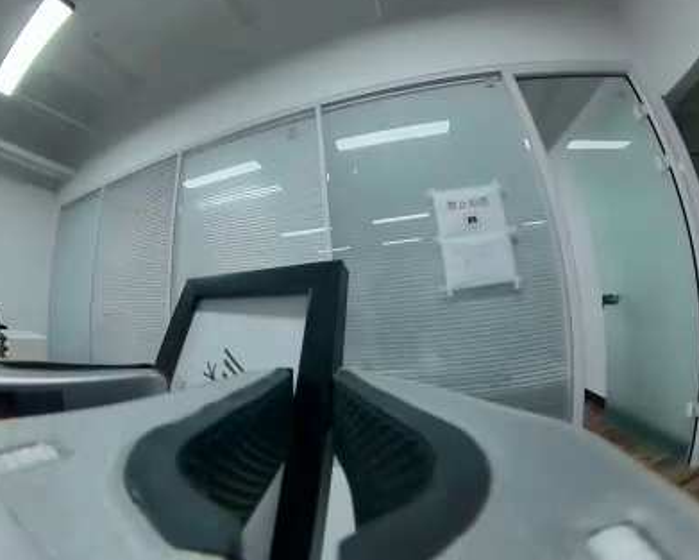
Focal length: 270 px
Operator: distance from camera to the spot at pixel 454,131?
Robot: 1.27 metres.
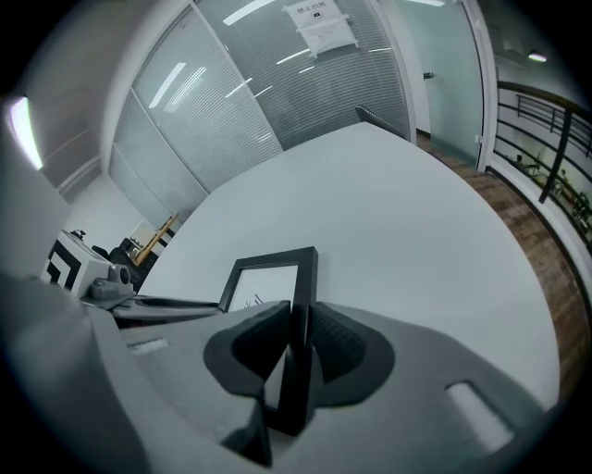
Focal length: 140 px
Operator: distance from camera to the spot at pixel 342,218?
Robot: 0.18 metres.
